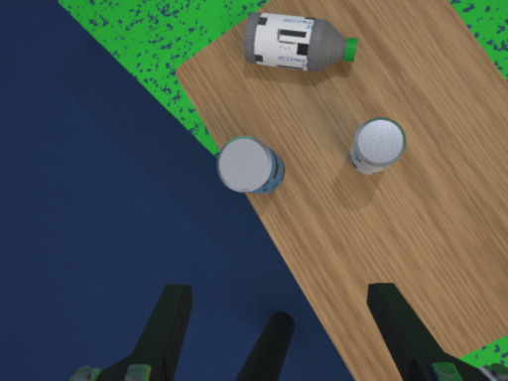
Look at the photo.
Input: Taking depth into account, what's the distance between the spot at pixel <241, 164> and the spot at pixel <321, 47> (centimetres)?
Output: Around 19 cm
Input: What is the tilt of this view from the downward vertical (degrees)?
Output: Around 12°
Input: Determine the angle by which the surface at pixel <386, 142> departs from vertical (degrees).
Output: Around 90°
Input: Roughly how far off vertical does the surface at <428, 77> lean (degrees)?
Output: Around 90°
